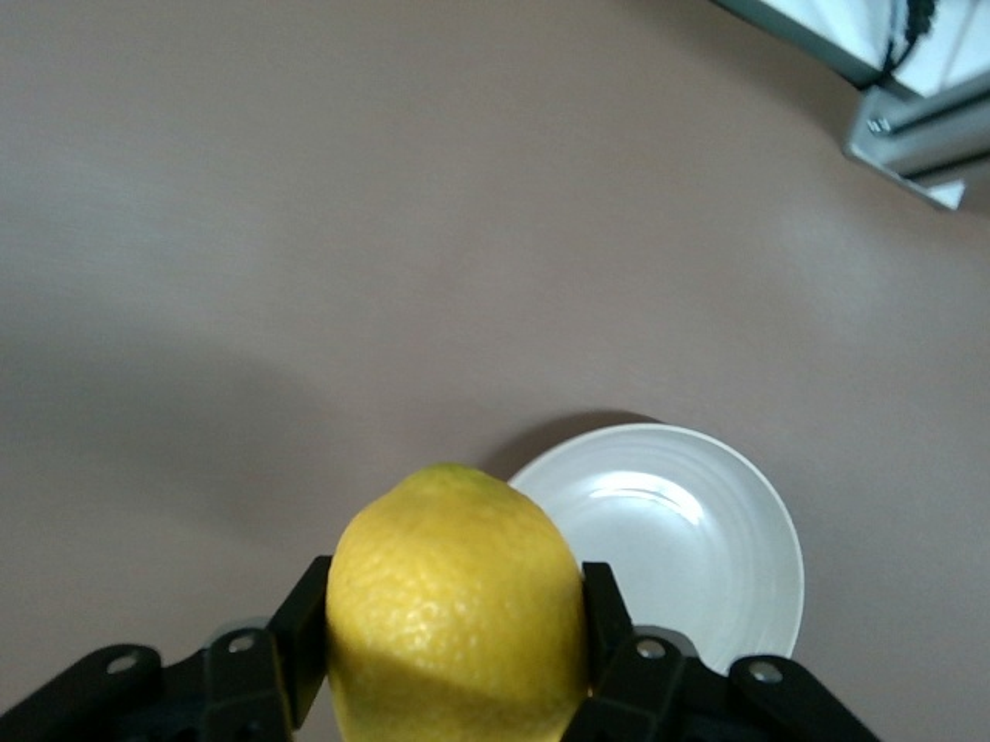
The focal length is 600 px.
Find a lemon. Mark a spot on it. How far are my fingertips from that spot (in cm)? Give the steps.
Where the fingertips would meet: pixel (462, 604), depth ≈ 16.4 cm
Lemon: pixel (455, 609), depth ≈ 12.5 cm
Ahead = object depth - fingertip depth = 12.5 - 16.4 = -3.9 cm
Right of the fingertips ≈ 0.1 cm
Down from the fingertips ≈ -1.4 cm
Total distance = sqrt(ahead^2 + right^2 + down^2) = sqrt((-3.9)^2 + 0.1^2 + (-1.4)^2) = 4.1 cm
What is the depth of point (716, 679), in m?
0.112
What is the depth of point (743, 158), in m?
0.334
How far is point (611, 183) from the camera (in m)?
0.321
